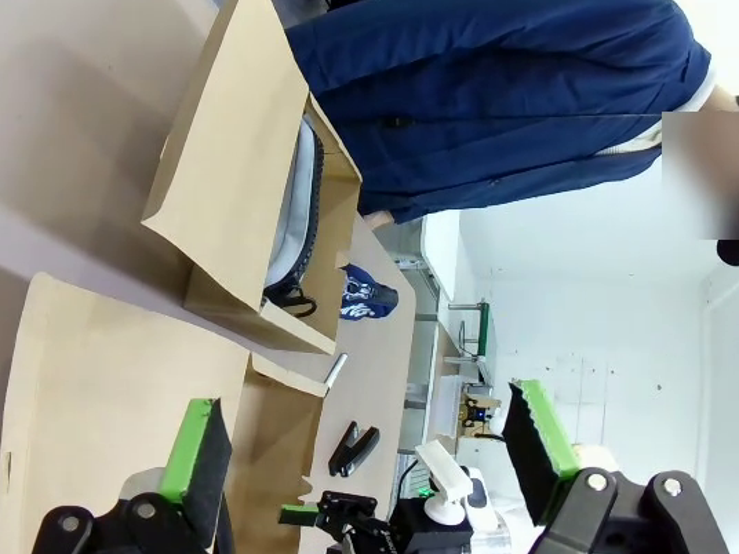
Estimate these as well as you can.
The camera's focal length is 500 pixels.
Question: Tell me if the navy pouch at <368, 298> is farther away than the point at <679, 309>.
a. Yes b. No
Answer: b. No

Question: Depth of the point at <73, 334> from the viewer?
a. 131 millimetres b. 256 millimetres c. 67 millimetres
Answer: b. 256 millimetres

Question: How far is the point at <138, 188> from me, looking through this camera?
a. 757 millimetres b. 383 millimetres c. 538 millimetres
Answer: b. 383 millimetres

